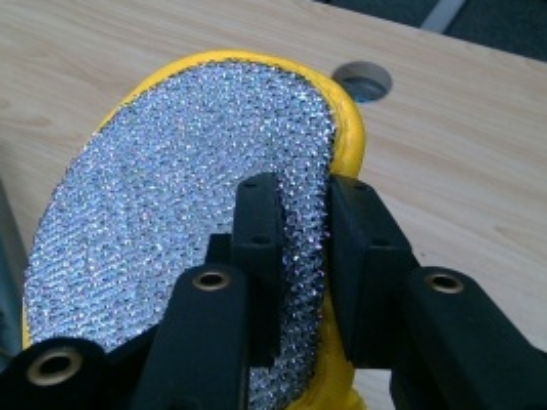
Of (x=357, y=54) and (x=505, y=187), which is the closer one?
(x=505, y=187)

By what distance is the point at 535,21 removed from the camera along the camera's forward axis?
1.380m

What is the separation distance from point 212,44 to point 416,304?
378mm

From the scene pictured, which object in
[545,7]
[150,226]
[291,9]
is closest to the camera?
[150,226]

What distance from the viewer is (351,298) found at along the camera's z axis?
0.078 meters

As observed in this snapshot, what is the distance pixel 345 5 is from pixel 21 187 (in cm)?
137.9

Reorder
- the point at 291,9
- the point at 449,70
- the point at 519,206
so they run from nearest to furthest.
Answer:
the point at 519,206
the point at 449,70
the point at 291,9

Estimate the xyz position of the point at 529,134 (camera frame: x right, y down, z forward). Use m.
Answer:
(0.187, -0.052, 0.326)

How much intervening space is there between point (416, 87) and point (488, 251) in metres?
0.148

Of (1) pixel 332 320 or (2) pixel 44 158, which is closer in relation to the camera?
(1) pixel 332 320

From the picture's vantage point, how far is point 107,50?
1.327 feet

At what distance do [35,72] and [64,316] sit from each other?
35.6cm

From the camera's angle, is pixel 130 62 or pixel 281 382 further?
pixel 130 62

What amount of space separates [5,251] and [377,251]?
0.255 meters

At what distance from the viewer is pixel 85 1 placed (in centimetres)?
45.1

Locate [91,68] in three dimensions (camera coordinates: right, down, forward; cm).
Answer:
(-16.3, -12.2, 39.2)

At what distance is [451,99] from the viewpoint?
0.348m

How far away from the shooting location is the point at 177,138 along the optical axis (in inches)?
4.57

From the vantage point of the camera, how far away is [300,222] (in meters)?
0.093

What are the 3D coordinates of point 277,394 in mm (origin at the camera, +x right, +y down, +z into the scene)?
(1, 35, 83)

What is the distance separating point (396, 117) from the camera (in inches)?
13.41

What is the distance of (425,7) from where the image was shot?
1.432 meters

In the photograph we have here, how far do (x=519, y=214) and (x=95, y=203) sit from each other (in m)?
0.268
